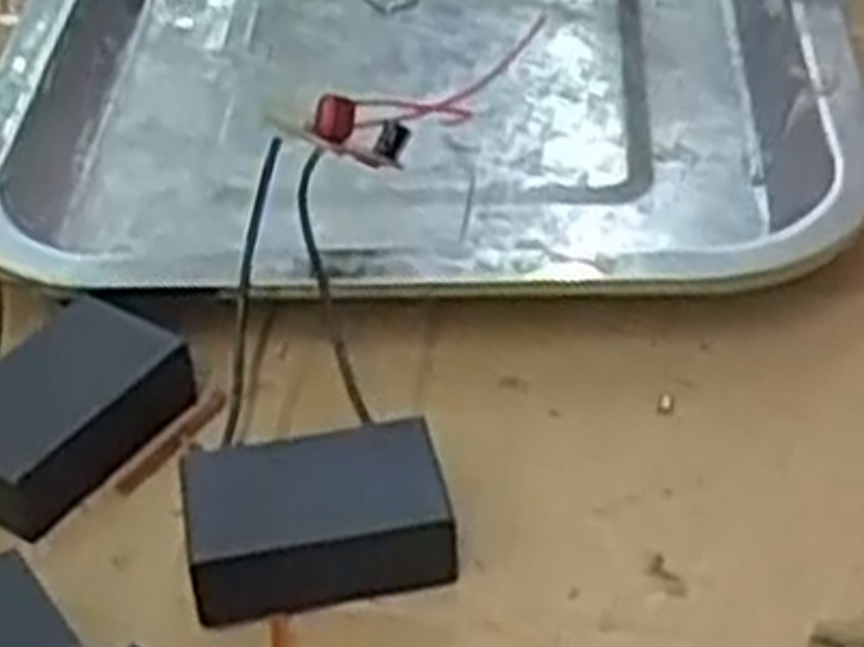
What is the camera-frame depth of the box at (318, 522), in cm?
30.3
